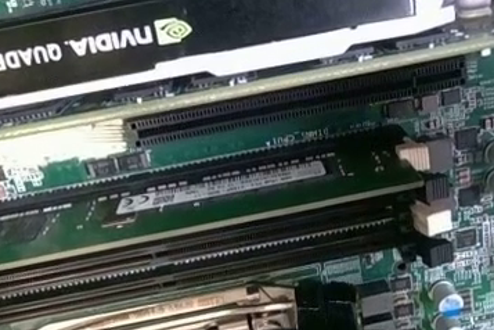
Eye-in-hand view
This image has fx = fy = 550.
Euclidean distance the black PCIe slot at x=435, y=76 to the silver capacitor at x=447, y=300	2.8 in.
